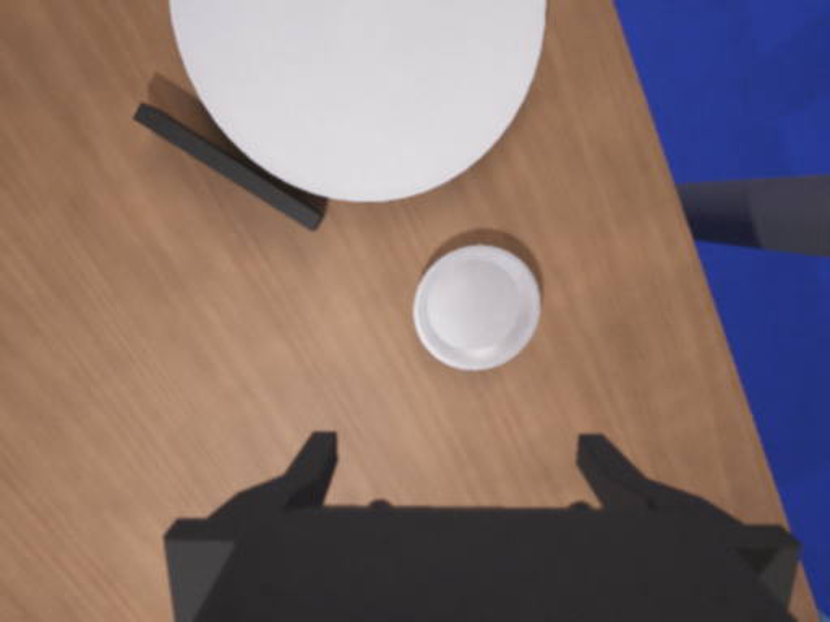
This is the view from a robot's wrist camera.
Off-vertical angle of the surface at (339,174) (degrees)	69°
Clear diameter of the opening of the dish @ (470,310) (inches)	3 inches
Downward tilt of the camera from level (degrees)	76°
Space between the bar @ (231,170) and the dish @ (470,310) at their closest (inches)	3 inches
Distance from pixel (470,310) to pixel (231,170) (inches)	7 inches
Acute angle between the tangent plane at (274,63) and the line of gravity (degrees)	90°
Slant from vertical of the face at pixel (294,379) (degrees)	90°
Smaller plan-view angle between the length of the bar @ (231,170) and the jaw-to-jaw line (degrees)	33°
